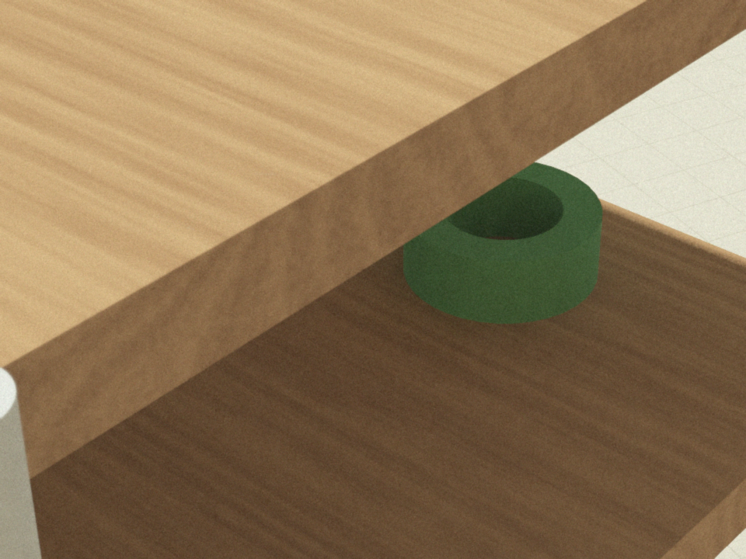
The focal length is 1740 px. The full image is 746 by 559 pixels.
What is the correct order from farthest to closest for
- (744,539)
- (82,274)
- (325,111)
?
(744,539)
(325,111)
(82,274)

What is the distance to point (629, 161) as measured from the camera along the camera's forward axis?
2.717 ft

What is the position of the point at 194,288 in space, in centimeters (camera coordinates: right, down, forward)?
(-2.3, 0.1, 21.9)

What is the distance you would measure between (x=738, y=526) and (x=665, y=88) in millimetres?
518

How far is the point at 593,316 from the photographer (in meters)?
0.448

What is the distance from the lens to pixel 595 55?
274 millimetres

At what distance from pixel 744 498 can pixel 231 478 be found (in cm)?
11.8

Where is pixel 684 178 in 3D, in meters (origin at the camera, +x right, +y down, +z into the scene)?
(0.146, -0.047, 0.814)

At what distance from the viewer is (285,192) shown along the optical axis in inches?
9.05

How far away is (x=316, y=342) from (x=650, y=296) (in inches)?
3.52

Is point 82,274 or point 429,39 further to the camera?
point 429,39

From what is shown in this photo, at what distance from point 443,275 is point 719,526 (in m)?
0.098

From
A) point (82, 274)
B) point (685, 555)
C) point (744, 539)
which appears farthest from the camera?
point (744, 539)

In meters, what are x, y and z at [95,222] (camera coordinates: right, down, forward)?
(-0.036, -0.007, 0.224)

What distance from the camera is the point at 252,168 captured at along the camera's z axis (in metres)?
0.235

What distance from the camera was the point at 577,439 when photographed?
40.6cm

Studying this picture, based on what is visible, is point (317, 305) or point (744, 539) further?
point (744, 539)

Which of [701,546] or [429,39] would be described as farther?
[701,546]

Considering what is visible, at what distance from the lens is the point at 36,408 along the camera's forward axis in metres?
0.205

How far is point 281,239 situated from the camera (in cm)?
22.9

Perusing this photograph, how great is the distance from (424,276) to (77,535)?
0.119m

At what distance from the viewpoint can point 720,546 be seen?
0.398m
